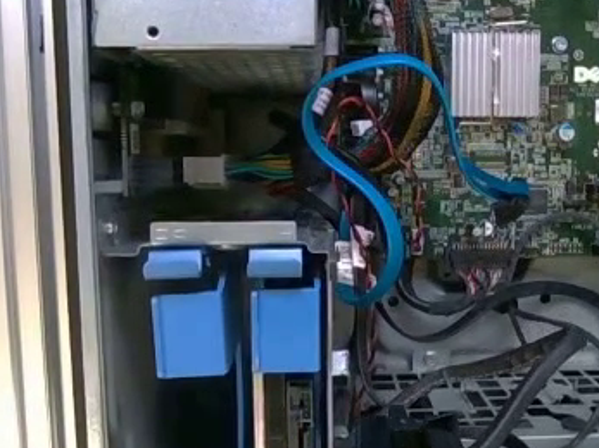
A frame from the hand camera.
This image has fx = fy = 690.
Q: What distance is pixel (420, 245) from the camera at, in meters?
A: 0.343 meters
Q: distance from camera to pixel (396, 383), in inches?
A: 13.5 inches
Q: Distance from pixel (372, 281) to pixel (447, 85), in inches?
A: 4.4 inches
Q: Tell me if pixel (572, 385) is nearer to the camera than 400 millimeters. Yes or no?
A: Yes
